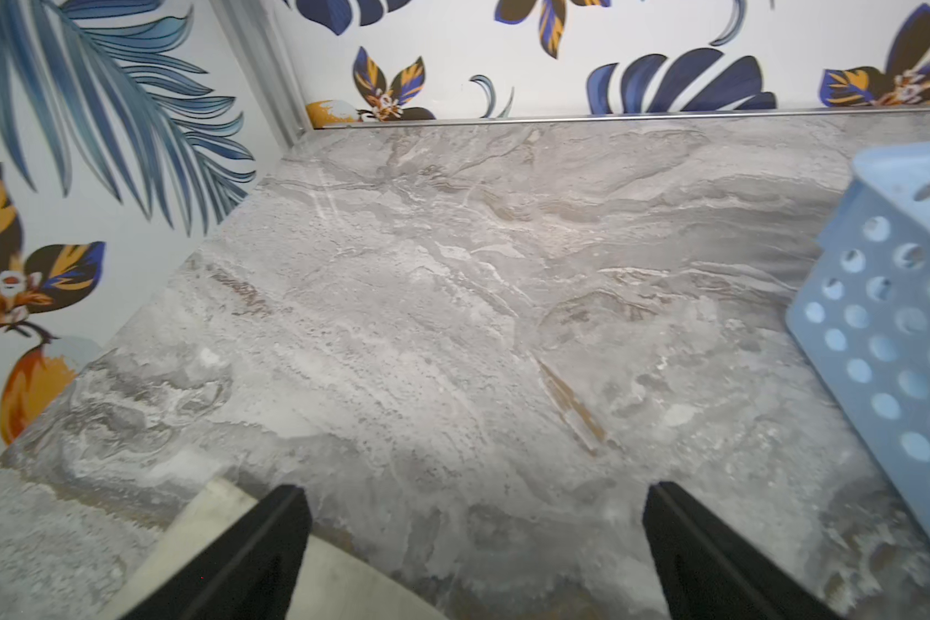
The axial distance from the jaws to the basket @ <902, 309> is 0.06 metres.
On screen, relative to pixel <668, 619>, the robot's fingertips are higher.
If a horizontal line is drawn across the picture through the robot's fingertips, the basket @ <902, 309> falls above it.
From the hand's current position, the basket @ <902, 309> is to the right.
